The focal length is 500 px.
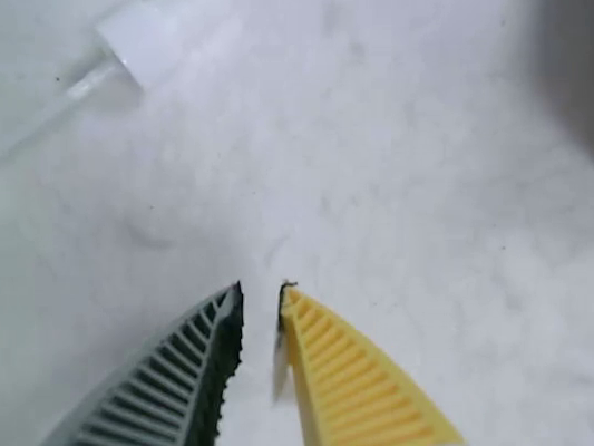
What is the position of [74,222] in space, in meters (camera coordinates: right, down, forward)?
(-0.076, 0.000, 0.169)

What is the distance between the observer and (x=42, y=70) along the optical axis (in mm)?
181

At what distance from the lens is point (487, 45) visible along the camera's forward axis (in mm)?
186

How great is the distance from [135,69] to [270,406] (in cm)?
11.3

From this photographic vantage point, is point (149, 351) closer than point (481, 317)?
Yes

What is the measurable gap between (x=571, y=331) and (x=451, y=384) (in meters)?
0.042

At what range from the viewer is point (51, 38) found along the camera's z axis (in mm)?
184

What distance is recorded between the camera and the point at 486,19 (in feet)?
0.618

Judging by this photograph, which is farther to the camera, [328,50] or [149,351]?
[328,50]

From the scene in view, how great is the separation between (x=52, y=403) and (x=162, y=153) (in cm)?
8.8

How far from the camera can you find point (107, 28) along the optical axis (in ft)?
0.505

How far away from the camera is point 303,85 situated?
0.182 metres

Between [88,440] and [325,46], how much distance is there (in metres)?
0.152

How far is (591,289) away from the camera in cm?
16.7

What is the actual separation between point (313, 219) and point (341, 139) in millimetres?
30

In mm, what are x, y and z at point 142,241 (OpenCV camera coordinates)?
(-52, 6, 168)

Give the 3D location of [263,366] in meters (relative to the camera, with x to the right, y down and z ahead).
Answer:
(-0.011, 0.046, 0.160)

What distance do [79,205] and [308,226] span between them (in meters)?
0.078

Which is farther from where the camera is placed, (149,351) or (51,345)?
(51,345)

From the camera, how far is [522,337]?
163 mm

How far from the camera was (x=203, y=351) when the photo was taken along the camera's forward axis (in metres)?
0.104
